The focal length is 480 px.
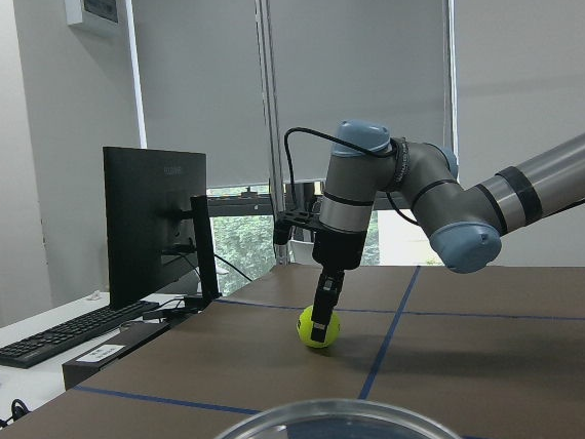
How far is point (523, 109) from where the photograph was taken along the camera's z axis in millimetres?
2169

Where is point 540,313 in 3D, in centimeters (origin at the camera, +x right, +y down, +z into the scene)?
(43.5, 16.5, 82.9)

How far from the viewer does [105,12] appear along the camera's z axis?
7.977 feet

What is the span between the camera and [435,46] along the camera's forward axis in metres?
2.275

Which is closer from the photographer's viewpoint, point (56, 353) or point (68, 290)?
point (56, 353)

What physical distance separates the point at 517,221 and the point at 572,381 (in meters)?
0.212

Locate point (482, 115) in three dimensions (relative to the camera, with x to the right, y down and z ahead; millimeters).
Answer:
(888, -486, 2224)

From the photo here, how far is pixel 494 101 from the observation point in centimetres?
220.3

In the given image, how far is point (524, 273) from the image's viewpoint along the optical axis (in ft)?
3.574

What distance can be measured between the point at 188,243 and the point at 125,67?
1.778 metres

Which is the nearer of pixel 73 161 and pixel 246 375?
pixel 246 375

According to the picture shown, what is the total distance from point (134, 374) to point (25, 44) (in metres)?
1.882

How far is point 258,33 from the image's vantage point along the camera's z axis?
129.3 centimetres

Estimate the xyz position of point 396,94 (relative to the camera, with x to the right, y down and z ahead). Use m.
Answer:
(0.514, -0.615, 2.358)

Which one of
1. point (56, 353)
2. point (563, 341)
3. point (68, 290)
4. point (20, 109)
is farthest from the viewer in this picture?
point (68, 290)

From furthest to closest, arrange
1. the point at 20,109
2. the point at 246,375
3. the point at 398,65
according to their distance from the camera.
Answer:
the point at 398,65
the point at 20,109
the point at 246,375

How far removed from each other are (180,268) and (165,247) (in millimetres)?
90

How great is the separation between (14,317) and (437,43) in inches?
91.75

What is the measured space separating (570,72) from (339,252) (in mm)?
1971

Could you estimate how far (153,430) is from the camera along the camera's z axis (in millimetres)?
539

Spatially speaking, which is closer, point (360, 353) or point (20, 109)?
point (360, 353)

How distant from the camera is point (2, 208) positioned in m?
2.095

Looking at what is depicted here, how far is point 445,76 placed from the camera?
89.81 inches
